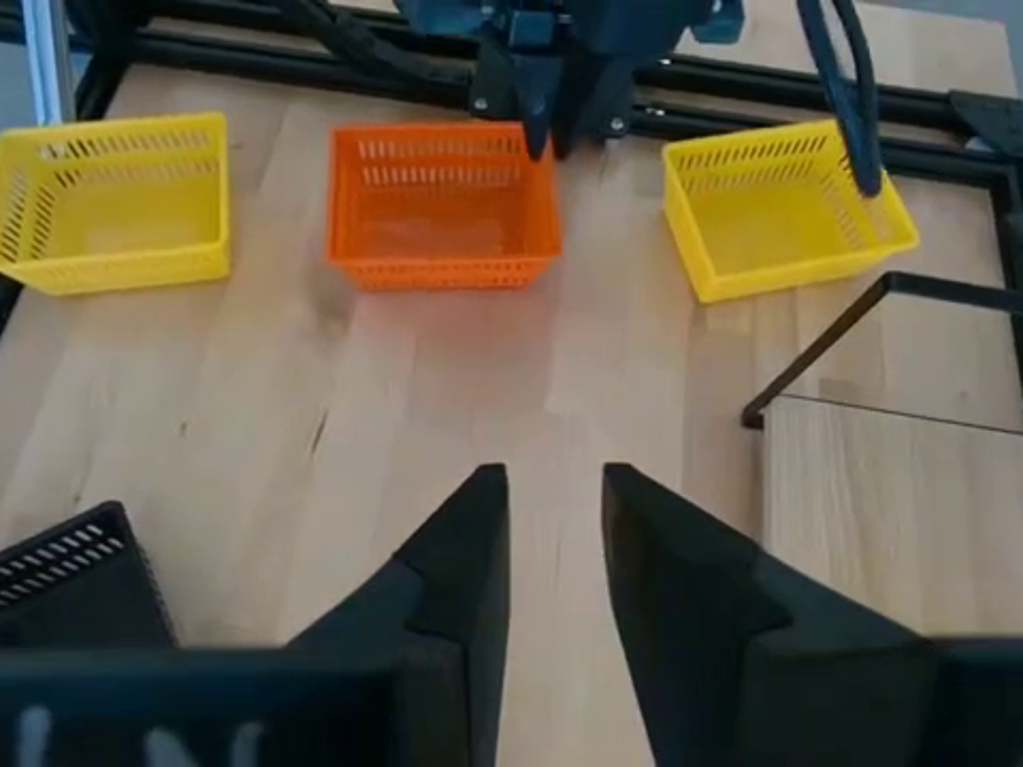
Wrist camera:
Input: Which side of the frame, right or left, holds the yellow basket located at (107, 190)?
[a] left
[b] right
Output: [a]
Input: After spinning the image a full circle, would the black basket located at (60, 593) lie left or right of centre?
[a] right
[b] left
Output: [b]
